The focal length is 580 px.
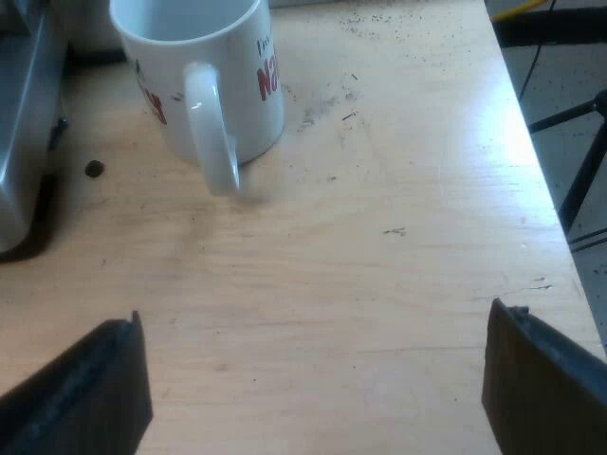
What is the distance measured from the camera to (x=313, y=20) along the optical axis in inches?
16.98

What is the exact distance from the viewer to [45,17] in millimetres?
378

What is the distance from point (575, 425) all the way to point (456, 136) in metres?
0.298

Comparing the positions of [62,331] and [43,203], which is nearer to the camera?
[62,331]

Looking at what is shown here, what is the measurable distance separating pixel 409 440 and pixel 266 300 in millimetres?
101

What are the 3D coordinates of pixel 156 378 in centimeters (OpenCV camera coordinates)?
(-7.7, 7.0, 28.9)

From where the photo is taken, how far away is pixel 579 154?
4.100 feet

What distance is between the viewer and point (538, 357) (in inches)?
3.50

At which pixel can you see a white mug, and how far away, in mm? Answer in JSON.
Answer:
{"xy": [204, 76], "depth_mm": 288}

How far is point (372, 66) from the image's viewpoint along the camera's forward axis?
400mm

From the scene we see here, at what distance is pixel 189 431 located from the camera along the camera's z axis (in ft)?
0.897

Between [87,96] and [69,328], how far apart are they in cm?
17.7

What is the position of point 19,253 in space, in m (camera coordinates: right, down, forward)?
(-0.169, 0.009, 0.337)

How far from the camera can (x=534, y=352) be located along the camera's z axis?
9.0cm

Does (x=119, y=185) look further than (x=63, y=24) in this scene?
No

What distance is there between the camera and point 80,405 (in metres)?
0.077

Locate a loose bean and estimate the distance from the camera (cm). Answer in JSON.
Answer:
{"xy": [93, 169], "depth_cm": 36.8}

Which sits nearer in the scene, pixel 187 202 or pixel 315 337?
pixel 315 337

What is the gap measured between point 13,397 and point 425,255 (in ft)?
0.860
